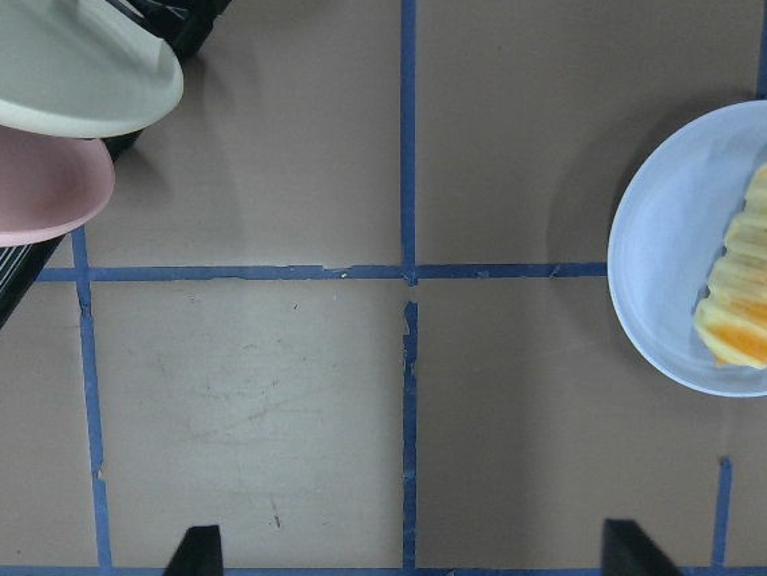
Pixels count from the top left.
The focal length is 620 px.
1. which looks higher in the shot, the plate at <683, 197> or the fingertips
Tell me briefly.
The plate at <683, 197> is higher in the shot.
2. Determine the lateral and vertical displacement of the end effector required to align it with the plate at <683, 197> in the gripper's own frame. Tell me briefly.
Go 21.5 centimeters to the right and 10.8 centimeters up.
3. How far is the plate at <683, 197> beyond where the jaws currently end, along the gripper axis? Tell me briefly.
Around 29.3 centimeters forward.
